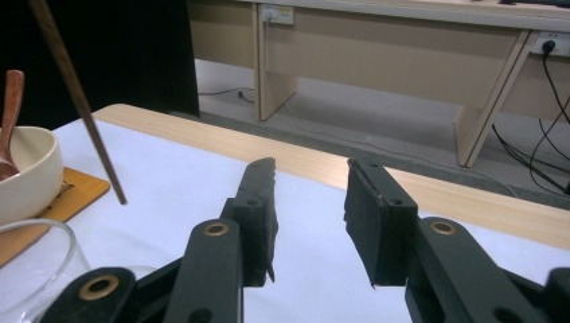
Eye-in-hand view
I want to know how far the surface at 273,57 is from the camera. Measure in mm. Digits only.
1636
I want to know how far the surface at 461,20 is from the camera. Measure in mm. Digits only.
1184
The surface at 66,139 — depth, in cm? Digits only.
43.3
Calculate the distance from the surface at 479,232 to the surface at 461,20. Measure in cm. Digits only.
121.2
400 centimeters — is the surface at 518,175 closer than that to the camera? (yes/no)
yes
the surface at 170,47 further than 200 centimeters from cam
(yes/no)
no
